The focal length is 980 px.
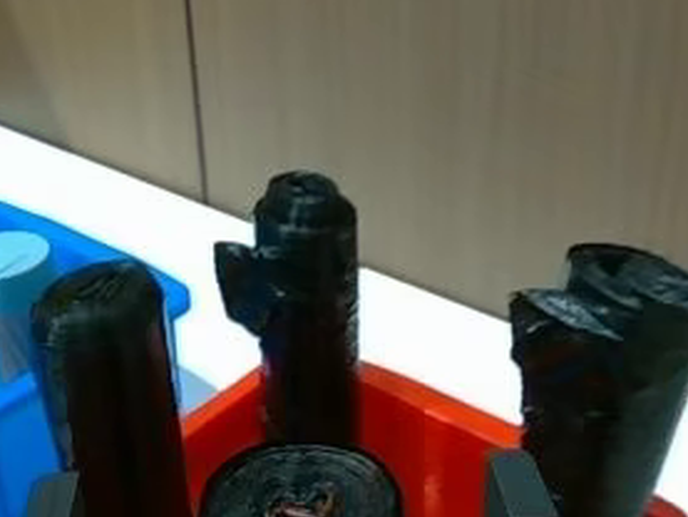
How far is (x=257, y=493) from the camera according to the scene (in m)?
0.221

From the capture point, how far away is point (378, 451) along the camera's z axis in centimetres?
42.0

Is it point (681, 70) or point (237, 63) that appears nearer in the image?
point (681, 70)

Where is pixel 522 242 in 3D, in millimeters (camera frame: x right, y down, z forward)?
(97, -10, 550)

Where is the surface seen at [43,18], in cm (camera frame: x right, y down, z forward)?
(-24.0, -19.2, 75.4)

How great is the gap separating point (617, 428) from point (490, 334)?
0.276 meters

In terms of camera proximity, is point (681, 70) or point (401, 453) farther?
point (681, 70)

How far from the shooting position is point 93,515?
310 mm

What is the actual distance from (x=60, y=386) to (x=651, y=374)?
17.0 centimetres

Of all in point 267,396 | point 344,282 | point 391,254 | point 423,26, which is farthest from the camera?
point 391,254

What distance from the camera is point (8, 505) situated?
1.379 ft

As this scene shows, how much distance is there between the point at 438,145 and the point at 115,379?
1.036ft

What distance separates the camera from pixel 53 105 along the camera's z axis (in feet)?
2.609

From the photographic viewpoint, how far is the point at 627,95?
47.4 centimetres

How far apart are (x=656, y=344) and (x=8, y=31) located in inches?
26.12

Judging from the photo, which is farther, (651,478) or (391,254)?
(391,254)

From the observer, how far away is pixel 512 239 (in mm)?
554

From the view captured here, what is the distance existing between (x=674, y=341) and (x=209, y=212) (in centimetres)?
46.5

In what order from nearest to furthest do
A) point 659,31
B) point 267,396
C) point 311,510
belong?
1. point 311,510
2. point 267,396
3. point 659,31

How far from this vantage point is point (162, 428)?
302 millimetres

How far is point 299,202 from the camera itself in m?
0.353

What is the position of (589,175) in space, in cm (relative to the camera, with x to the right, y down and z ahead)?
(12.4, -4.3, 50.5)

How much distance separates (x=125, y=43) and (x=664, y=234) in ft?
1.332
